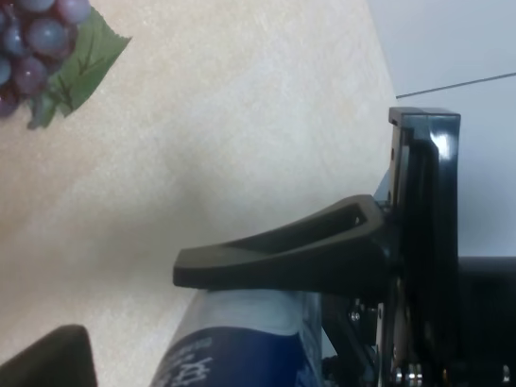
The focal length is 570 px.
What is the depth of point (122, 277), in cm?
35.0
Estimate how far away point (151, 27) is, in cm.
37.2
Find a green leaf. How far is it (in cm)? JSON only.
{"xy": [99, 45], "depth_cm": 28.9}
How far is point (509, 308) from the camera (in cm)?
16.6
